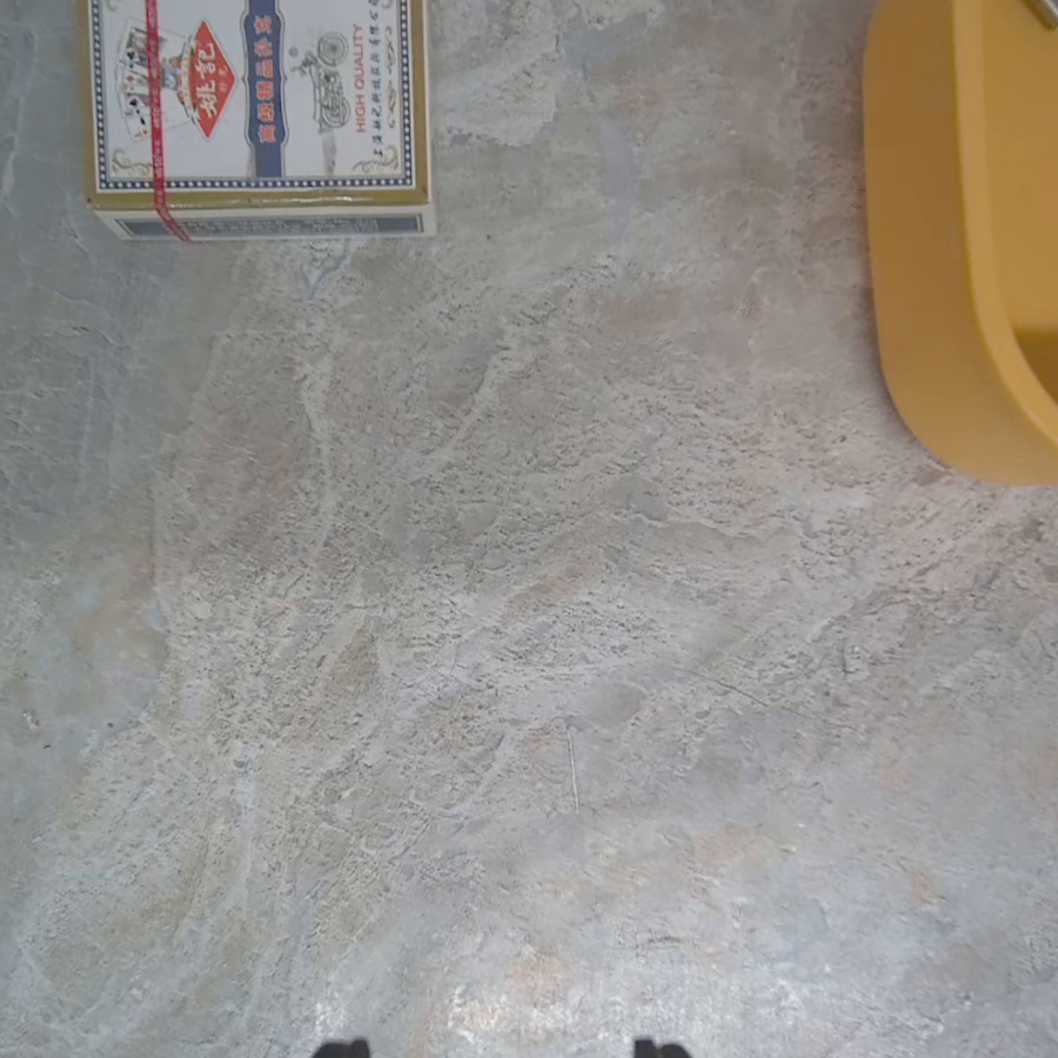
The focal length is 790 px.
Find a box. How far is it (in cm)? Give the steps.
Position in the image: (289, 47)
Edge pixels: (84, 97), (427, 89)
Apparent span = √((427 − 84)² + (97 − 89)²) = 343 px
Real span ≈ 8.5 cm
Depth = focal length × real span / apparent span = 790 × 8.5 / 343 = 19.6 cm
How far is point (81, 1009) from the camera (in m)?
0.224
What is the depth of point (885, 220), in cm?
20.0
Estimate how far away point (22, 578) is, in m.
0.219
